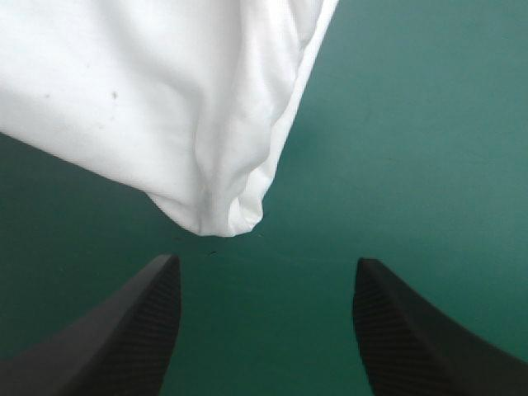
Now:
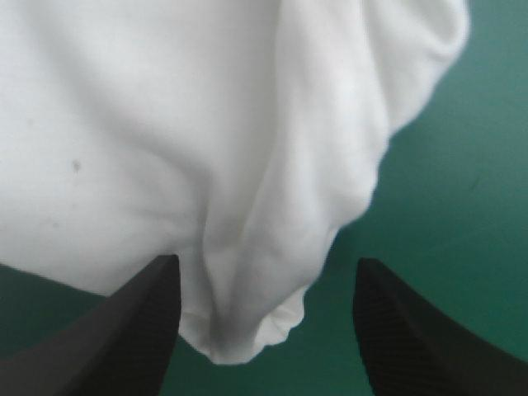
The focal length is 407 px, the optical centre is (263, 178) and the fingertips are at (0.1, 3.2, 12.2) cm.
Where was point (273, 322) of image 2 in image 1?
[241, 208]
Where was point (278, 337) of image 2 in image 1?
[245, 225]
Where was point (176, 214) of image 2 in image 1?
[178, 129]
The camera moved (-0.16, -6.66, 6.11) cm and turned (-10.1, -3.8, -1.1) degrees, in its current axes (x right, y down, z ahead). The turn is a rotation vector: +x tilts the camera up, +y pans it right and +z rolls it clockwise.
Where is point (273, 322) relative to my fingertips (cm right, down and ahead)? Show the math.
In image 1: (241, 208)
Lens distortion: small
With the camera's turn undone = (241, 208) rotated by (10.1, 3.8, 1.1) degrees = (268, 136)
Parallax in y = 136 - 322 = -186 px
Pixels from centre = 136 - 178 = -42 px
Depth = (focal length × move down - pixels from centre × move ahead) / parallax = (407 × (-6.66) - (-42) × 6.11) / (-186) = (-2710.62 - (-256.62)) / (-186) = -2454 / (-186) = 13.2 cm
Right of the camera = (x - centre x) × depth / focal length = (273 - 263) × 13.2 / 407 = 0.3 cm
Down from the camera = (y - centre y) × depth / focal length = (322 - 178) × 13.2 / 407 = 4.7 cm
Offset = (right, down, depth) - fingertips = (0.3, 4.7, 13.2) - (0.1, 3.2, 12.2) = (0.2, 1.5, 1.0) cm
Between the fingers? maybe
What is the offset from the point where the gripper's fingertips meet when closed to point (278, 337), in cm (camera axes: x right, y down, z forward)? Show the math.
In image 1: (245, 225)
Lens distortion: small
With the camera's turn undone = (245, 225) rotated by (10.1, 3.8, 1.1) degrees = (272, 153)
Parallax in y = 153 - 337 = -184 px
Pixels from centre = 153 - 178 = -25 px
Depth = (focal length × move down - pixels from centre × move ahead) / parallax = (407 × (-6.66) - (-25) × 6.11) / (-184) = (-2710.62 - (-152.75)) / (-184) = -2557.87 / (-184) = 13.9 cm
Right of the camera = (x - centre x) × depth / focal length = (278 - 263) × 13.9 / 407 = 0.5 cm
Down from the camera = (y - centre y) × depth / focal length = (337 - 178) × 13.9 / 407 = 5.4 cm
Offset = (right, down, depth) - fingertips = (0.5, 5.4, 13.9) - (0.1, 3.2, 12.2) = (0.4, 2.2, 1.7) cm
Between the fingers? no
